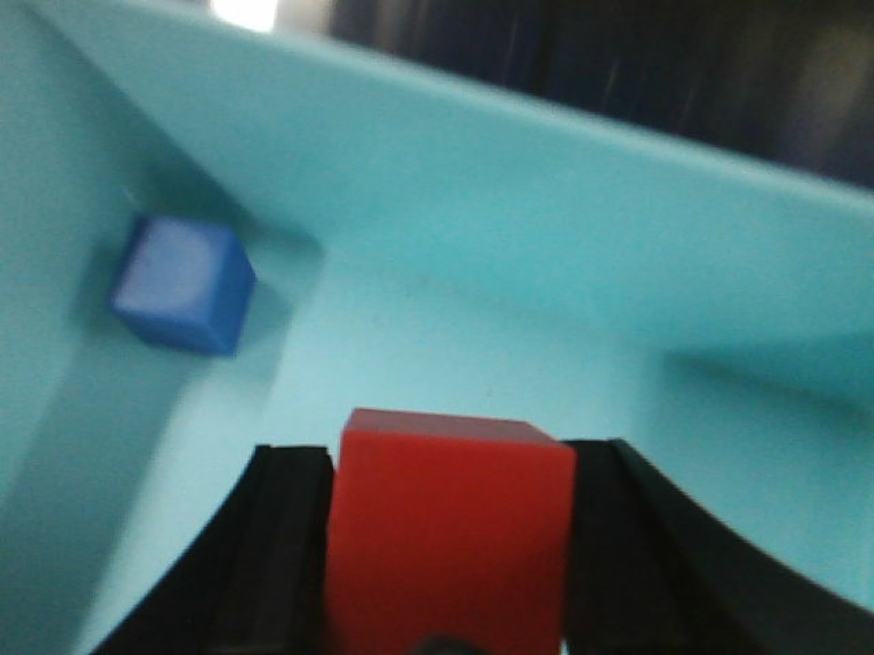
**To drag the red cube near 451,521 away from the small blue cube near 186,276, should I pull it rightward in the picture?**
yes

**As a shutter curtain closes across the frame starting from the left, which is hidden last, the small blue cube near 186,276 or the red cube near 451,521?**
the red cube

